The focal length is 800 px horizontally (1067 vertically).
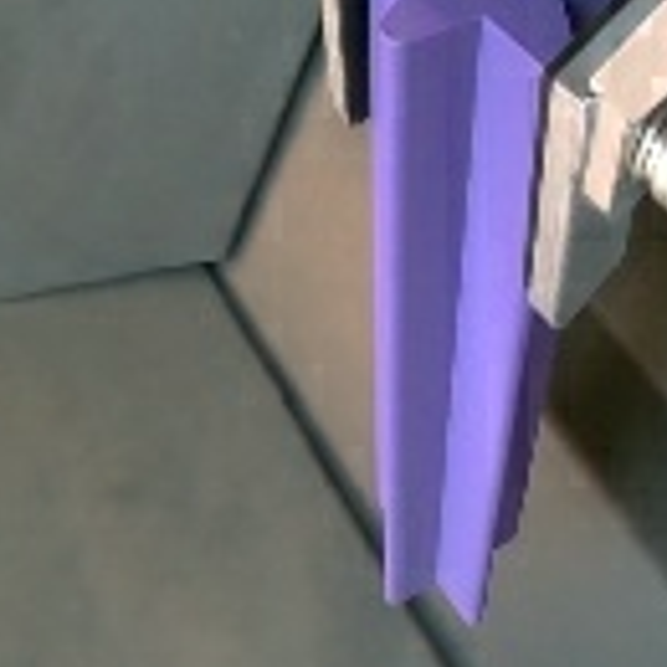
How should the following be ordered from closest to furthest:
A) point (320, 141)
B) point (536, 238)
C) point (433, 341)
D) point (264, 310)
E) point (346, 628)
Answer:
point (536, 238)
point (433, 341)
point (346, 628)
point (320, 141)
point (264, 310)

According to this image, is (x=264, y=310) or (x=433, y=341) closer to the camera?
(x=433, y=341)

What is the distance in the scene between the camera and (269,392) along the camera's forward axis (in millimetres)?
454

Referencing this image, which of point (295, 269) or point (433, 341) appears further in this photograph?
point (295, 269)

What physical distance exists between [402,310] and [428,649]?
259 millimetres

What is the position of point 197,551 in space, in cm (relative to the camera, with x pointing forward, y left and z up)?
(42.3, 6.8, -8.4)

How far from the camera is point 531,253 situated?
129mm

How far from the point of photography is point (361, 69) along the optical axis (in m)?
0.148

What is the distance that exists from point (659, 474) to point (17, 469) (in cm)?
34.2

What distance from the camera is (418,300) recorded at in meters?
0.153

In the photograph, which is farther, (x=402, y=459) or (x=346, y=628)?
(x=346, y=628)

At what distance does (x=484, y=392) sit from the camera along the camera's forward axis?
163mm

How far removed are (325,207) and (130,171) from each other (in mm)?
117

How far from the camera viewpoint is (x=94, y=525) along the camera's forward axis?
44.0cm

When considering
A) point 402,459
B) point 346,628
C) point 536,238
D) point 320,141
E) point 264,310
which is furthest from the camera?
point 264,310

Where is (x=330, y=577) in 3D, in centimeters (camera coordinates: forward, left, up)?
(40.5, 0.0, -9.2)

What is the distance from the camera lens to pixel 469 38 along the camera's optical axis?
118 millimetres

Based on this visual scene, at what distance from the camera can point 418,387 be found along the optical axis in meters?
0.169

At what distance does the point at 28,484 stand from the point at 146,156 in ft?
0.490

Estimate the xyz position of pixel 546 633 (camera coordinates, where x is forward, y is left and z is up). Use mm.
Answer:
(349, -95, -101)

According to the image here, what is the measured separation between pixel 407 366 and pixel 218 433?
29.6cm

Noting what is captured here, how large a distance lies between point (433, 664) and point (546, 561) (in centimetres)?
7.0

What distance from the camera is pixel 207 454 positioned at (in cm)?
44.5
